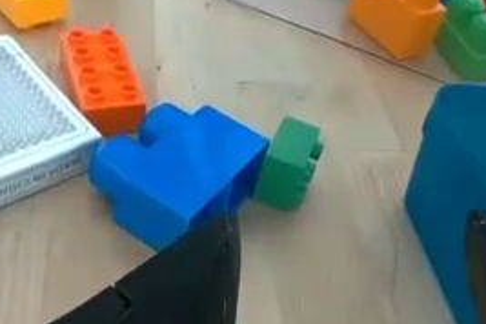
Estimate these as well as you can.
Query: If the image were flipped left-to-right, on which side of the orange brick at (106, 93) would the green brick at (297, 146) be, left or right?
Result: left
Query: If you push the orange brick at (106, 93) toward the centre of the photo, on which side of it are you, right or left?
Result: left
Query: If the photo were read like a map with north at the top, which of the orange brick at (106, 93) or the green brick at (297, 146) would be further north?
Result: the orange brick
